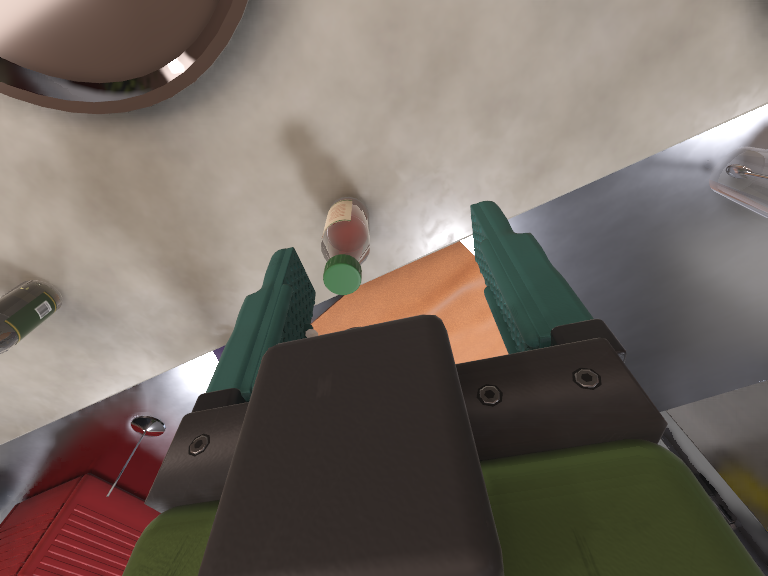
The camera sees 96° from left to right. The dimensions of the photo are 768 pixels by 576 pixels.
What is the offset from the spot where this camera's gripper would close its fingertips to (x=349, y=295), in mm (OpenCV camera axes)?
(-52, 27, 360)

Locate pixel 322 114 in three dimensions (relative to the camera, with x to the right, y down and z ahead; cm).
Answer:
(-6.2, -17.5, 35.1)

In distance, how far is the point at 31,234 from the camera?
1.337ft

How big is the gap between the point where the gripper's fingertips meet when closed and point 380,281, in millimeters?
350

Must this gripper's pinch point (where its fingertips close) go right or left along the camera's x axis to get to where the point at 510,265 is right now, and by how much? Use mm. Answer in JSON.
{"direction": "right", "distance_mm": 38}

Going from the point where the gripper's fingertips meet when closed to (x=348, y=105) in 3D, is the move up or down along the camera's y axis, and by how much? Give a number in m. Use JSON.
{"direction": "up", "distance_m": 0.166}

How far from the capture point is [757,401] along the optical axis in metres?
1.590

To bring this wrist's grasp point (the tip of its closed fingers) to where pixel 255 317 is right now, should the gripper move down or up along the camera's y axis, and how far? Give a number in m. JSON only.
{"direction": "down", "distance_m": 0.026}

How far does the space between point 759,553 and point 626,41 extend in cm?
214.0

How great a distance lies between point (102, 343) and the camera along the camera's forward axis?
19.80 inches

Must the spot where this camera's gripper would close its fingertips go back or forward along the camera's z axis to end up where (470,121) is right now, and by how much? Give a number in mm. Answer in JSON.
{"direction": "forward", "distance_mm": 204}

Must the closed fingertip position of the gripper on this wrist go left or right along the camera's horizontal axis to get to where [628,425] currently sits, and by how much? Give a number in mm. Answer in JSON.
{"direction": "right", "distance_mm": 39}

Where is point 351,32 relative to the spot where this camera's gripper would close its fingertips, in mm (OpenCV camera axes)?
(-31, -215, 158)

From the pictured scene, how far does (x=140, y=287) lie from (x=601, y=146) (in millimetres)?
580

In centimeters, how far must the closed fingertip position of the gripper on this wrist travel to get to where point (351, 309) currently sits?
38.2

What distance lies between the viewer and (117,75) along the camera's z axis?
0.323 metres

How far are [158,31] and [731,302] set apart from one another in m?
0.843

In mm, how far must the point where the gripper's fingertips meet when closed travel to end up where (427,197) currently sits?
267

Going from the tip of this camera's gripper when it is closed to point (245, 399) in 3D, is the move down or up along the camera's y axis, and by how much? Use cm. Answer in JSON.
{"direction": "down", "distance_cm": 4.7}

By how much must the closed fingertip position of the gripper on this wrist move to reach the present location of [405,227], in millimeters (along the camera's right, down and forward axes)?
(25, -57, 266)
